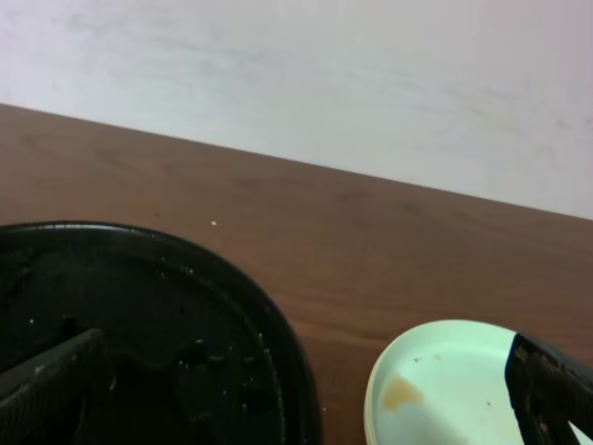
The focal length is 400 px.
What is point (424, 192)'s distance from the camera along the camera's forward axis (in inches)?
23.63

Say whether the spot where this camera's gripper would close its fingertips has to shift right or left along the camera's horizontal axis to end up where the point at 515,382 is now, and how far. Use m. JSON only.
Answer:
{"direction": "right", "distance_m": 0.049}

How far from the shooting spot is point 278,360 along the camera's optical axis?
29.1 cm

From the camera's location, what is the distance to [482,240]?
50.5 centimetres

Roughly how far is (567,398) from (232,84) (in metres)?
0.56

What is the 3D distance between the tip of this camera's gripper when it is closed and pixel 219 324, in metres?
0.23

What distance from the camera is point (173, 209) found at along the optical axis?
45.3cm

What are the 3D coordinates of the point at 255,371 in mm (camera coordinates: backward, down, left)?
(-283, 105, 29)

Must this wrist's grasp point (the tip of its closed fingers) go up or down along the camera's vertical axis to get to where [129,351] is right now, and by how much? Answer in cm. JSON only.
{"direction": "down", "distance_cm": 5.6}

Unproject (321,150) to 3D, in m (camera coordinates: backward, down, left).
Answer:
(-0.602, -0.109, -0.039)

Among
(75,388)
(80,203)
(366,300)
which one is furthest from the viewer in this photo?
(80,203)

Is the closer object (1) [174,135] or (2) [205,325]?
(2) [205,325]

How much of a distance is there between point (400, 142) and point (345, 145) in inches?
3.20

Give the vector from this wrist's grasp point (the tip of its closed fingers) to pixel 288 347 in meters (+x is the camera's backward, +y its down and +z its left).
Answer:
(-0.204, 0.059, 0.007)

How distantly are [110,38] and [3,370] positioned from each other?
1.524ft

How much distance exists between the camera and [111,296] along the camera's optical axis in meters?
0.32

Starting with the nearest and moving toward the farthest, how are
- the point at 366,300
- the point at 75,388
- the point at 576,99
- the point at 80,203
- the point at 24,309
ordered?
the point at 75,388 → the point at 24,309 → the point at 366,300 → the point at 80,203 → the point at 576,99

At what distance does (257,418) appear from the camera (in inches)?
9.98

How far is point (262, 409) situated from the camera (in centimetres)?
25.9

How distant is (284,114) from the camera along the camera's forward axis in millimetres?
579

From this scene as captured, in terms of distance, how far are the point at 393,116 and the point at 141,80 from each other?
0.37m

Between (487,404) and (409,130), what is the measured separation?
0.39 meters

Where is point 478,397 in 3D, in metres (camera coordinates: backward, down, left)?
(-0.290, 0.128, -0.134)

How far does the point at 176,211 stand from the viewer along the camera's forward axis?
451mm

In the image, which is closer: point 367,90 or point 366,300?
point 366,300

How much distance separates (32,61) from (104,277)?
1.438ft

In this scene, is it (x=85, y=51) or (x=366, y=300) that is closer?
(x=366, y=300)
